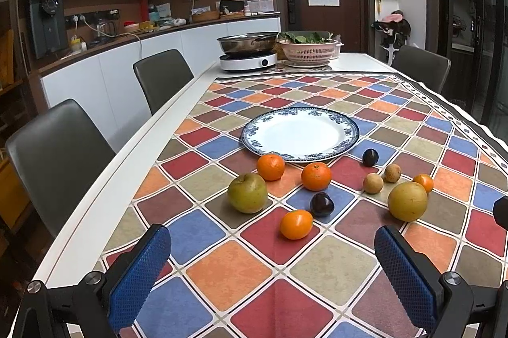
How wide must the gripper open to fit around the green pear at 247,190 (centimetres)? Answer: Looks like 4.6cm.
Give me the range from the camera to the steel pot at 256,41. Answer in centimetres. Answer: Roughly 87.7cm from the viewpoint.
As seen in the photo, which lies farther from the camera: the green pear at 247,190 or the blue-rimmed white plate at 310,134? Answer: The blue-rimmed white plate sits farther back.
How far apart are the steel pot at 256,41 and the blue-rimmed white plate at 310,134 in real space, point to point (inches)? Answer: My estimate is 23.4in.
